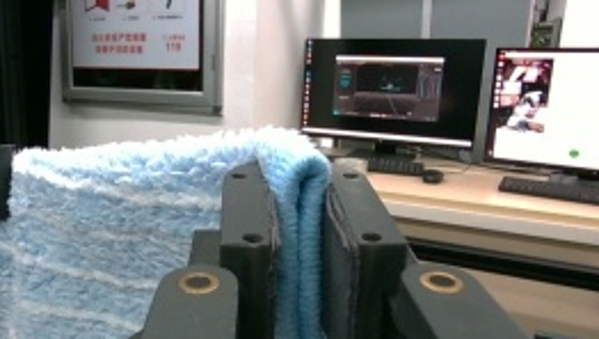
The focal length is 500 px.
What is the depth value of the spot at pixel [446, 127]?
Roughly 1.715 meters
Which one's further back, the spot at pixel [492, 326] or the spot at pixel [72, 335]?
The spot at pixel [72, 335]
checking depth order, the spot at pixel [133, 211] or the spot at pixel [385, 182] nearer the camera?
The spot at pixel [133, 211]
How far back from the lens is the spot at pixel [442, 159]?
Roughly 1.831 meters
